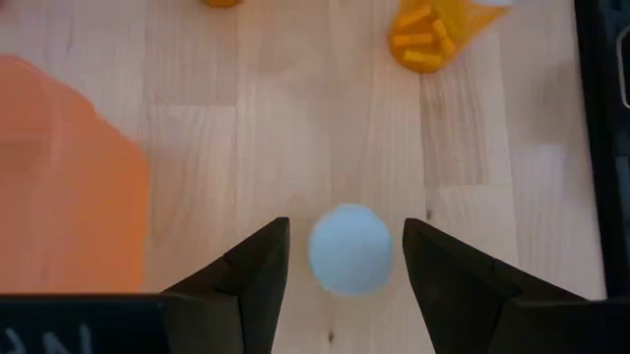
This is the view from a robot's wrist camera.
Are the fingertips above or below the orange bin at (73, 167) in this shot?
In the shot, the fingertips are below the orange bin at (73, 167).
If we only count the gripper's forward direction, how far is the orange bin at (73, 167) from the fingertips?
Close to 50 millimetres.
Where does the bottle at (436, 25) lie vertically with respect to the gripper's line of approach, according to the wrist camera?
A correction of 73 millimetres up.
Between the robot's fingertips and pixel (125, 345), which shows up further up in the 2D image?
In the 2D image, the robot's fingertips appear further up.
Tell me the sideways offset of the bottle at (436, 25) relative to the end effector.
About 45 millimetres to the right, I think.
